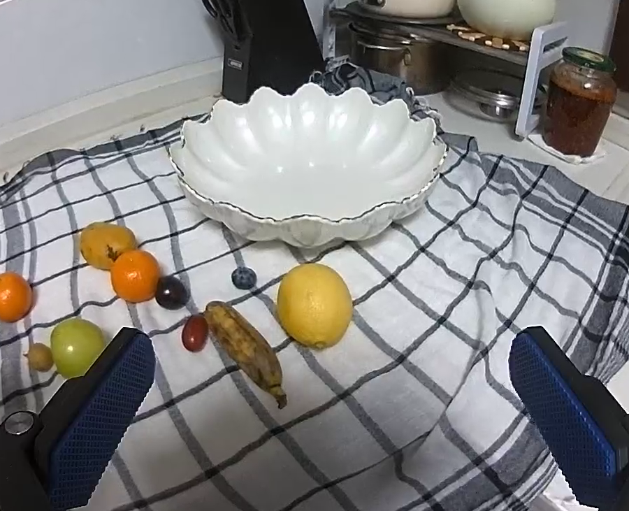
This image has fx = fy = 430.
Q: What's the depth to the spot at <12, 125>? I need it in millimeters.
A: 522 mm
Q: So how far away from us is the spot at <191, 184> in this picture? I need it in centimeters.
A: 41.3 cm
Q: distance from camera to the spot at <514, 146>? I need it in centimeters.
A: 55.4 cm
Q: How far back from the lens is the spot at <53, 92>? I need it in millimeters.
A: 541 mm
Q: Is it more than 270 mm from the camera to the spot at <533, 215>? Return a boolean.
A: true
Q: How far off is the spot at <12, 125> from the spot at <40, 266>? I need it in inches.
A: 12.1 in
